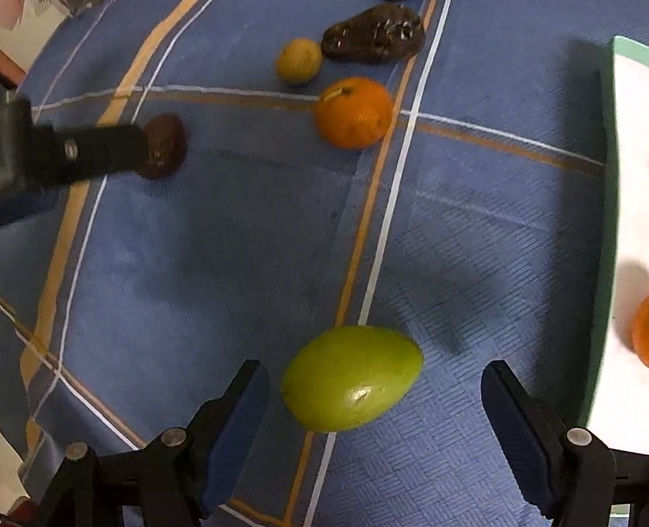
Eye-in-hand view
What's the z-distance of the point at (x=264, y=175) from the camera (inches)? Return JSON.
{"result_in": 7.1}
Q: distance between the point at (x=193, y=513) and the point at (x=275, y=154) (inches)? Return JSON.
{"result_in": 6.4}
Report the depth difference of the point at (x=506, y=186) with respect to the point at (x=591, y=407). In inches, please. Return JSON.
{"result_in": 2.1}
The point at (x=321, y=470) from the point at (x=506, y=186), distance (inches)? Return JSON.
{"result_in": 6.1}
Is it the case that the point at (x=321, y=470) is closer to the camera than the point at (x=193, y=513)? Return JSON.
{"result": false}
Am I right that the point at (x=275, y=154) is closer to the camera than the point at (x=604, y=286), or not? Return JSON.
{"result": false}
